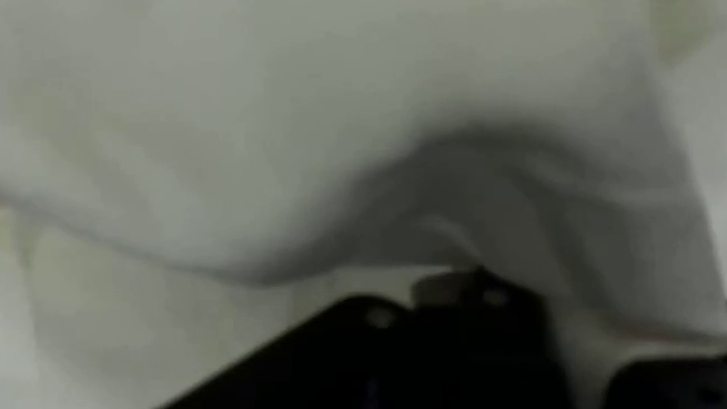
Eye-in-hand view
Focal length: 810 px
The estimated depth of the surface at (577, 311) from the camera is 125mm.
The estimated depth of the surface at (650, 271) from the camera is 125mm.
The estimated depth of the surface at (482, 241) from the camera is 144mm.
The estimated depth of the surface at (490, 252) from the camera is 141mm.
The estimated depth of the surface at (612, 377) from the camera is 110mm.
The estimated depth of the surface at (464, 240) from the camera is 156mm.
